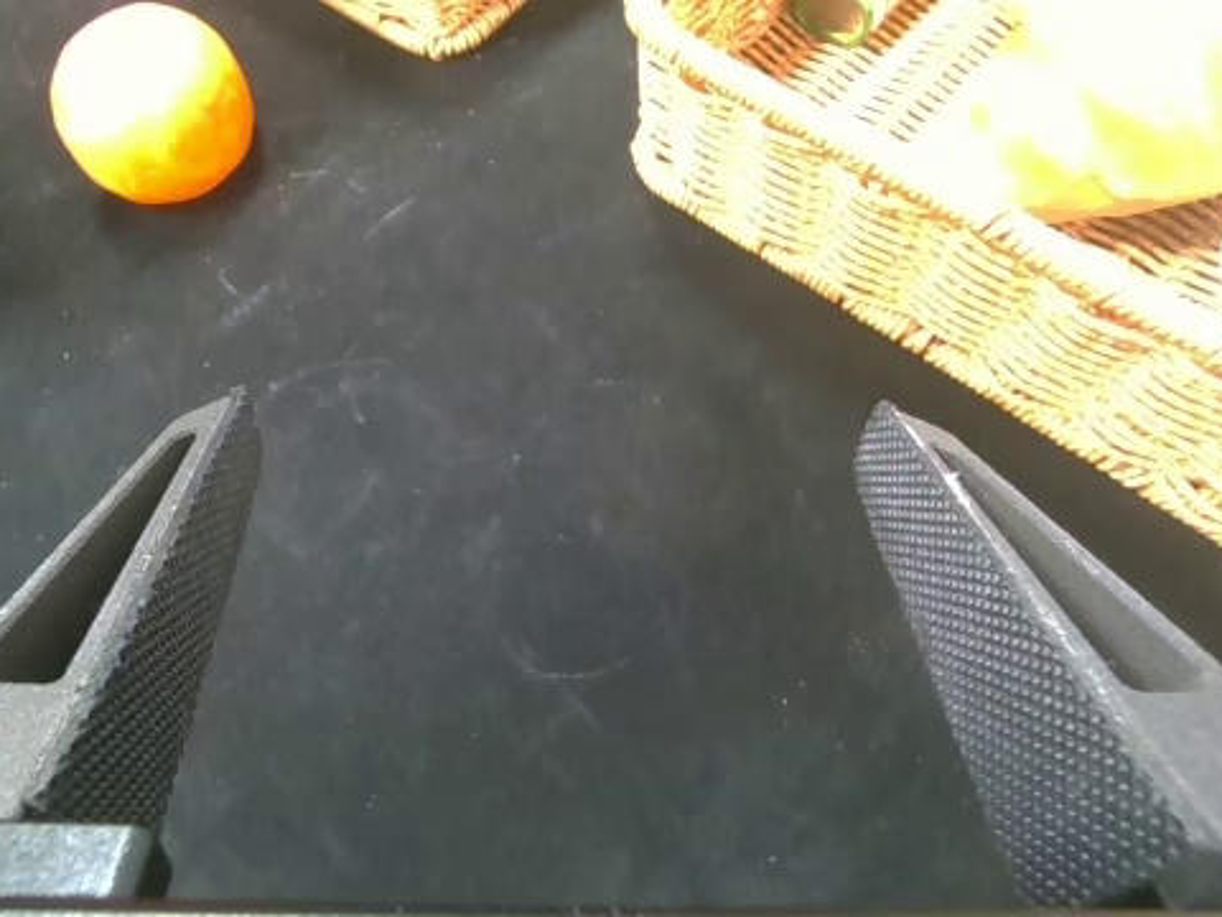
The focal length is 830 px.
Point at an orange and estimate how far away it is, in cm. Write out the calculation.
Position in the image: (148, 87)
Edges: (72, 152), (232, 56)
Apparent size = √((232 - 72)² + (152 - 56)²) = 187 px
Actual size ≈ 7.0 cm
Depth = focal length × actual size / apparent size = 830 × 7.0 / 187 = 31.1 cm
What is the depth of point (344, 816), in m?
0.24
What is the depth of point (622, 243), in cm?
29.4
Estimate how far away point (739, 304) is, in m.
0.28
